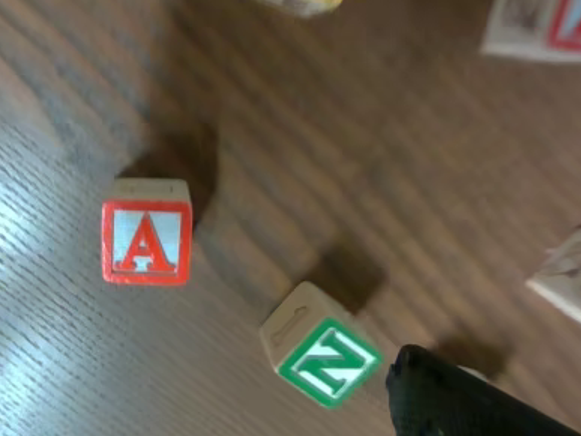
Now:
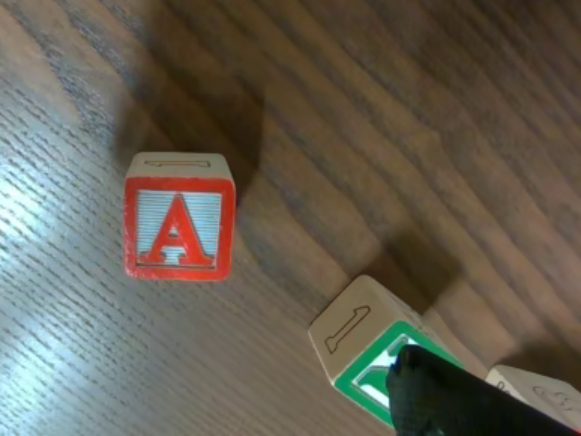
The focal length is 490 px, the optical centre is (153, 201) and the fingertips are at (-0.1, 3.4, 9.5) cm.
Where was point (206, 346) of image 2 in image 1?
[173, 343]
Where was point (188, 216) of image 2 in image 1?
[154, 231]
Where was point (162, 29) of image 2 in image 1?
[134, 79]
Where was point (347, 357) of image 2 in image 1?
[288, 348]
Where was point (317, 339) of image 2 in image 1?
[266, 335]
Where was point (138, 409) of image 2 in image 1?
[116, 402]
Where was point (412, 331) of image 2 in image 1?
[339, 325]
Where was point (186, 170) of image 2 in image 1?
[153, 194]
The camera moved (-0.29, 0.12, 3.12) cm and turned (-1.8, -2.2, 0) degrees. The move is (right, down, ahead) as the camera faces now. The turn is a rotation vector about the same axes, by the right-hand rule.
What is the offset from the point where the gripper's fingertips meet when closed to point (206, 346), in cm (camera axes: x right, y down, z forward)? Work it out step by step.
Match in image 1: (173, 343)
Lens distortion: small
Without the rotation = (173, 343) rotated by (1.8, 2.2, 0) degrees = (192, 327)
Shift in y = 327 - 346 = -19 px
Pixels from centre = 327 - 201 = 126 px
Depth = (focal length * move down - pixels from centre * move ahead) / shift = (490 * 0.12 - 126 * 3.12) / (-19) = (58.8 - 393.12) / (-19) = -334.32 / (-19) = 17.6 cm
Right of the camera = (x - centre x) * depth / focal length = (206 - 153) * 17.6 / 490 = 1.9 cm
Down from the camera = (y - centre y) * depth / focal length = (346 - 201) * 17.6 / 490 = 5.2 cm
From the fingertips = (right, down, depth) - fingertips = (1.9, 5.2, 17.6) - (-0.1, 3.4, 9.5) = (2.0, 1.8, 8.1) cm
Would the fingertips close on that exact spot? no
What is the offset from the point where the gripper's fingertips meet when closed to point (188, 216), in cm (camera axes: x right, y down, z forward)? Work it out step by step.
Match in image 1: (154, 231)
Lens distortion: small
Without the rotation = (154, 231) rotated by (1.8, 2.2, 0) degrees = (173, 216)
Shift in x = 173 - 188 = -15 px
Pixels from centre = 173 - 153 = 20 px
Depth = (focal length * move right - pixels from centre * move ahead) / shift = (490 * (-0.29) - 20 * 3.12) / (-15) = (-142.1 - 62.4) / (-15) = -204.5 / (-15) = 13.6 cm
Right of the camera = (x - centre x) * depth / focal length = (188 - 153) * 13.6 / 490 = 1.0 cm
Down from the camera = (y - centre y) * depth / focal length = (216 - 201) * 13.6 / 490 = 0.4 cm
From the fingertips = (right, down, depth) - fingertips = (1.0, 0.4, 13.6) - (-0.1, 3.4, 9.5) = (1.1, -3.0, 4.1) cm
Would the fingertips close on that exact spot? no
